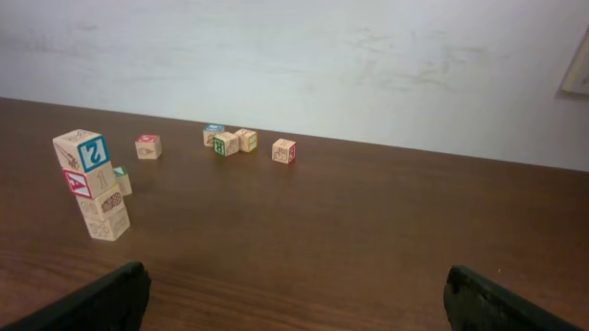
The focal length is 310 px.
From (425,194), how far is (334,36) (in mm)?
311

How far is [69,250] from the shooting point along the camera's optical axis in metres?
0.328

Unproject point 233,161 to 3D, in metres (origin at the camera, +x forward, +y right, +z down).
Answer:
(0.524, -0.103, -0.007)

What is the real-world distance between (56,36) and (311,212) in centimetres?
65.2

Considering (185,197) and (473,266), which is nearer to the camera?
(473,266)

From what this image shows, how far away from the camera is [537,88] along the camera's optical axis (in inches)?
20.95

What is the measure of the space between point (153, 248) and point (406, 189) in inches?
14.14

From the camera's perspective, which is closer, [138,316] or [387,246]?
[138,316]

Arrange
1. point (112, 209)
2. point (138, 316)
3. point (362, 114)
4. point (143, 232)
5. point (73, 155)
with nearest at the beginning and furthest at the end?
point (138, 316) → point (73, 155) → point (112, 209) → point (143, 232) → point (362, 114)

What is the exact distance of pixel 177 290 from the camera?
293 millimetres

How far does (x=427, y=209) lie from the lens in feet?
1.435

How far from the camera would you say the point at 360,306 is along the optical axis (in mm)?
290

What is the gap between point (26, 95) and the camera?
0.721 m

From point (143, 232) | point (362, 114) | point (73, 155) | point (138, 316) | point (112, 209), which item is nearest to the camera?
point (138, 316)

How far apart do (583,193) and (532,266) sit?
10.45 inches

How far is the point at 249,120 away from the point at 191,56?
0.167 metres

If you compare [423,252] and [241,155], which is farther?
[241,155]

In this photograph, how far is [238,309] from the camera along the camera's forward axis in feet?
0.917

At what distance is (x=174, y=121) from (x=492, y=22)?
0.617 metres

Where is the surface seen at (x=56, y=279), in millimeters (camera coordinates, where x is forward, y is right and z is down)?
(294, -228, 109)

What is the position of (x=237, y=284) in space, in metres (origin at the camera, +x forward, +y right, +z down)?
(0.304, -0.056, 0.117)

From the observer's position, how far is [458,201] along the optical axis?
460 mm

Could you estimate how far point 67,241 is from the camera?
0.339 meters
